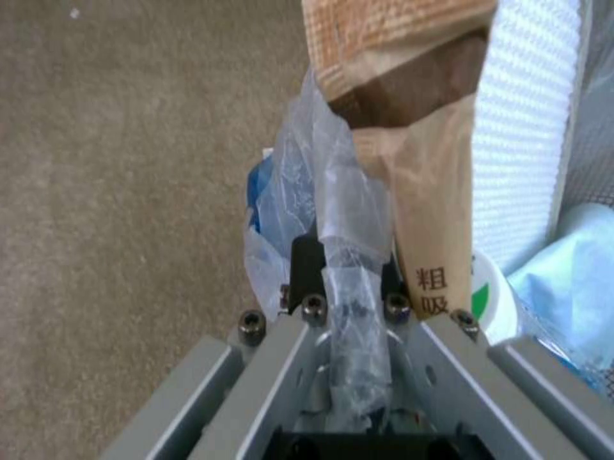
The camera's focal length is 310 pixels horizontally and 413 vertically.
Input: Compare the depth of the point at <190, 64> and the point at <89, 328>. Which is farther?
(a) the point at <190, 64>
(b) the point at <89, 328>
Output: a
Input: What's the 3D distance the point at <82, 30> to the point at <475, 405>?
(a) 21.7 inches
(b) 42.4 inches
(c) 11.1 inches
Output: a
Input: What's the distance from my viewpoint to the point at <82, 30>?
(a) 9.0 inches
(b) 31.3 inches
(c) 58.6 inches
(d) 16.8 inches
Output: d
Input: Which is the closer of the two, the point at <475, 405> or the point at <67, 163>?
(a) the point at <475, 405>
(b) the point at <67, 163>
Output: a
Input: the point at <270, 398> further than 1.9 inches from cam
(a) No
(b) Yes
Output: b
Input: I'd like to know the distance between the point at <89, 328> and the point at <67, 163>.
(a) 6.1 inches
(b) 9.9 inches
Output: a
Input: What's the range from the camera to the point at <304, 367>?
(a) 3.4 inches
(b) 2.3 inches
Output: a
Input: How far are the point at <190, 64> and the point at <270, 398> from each other?
(a) 29.9 inches
(b) 18.1 inches
Output: b
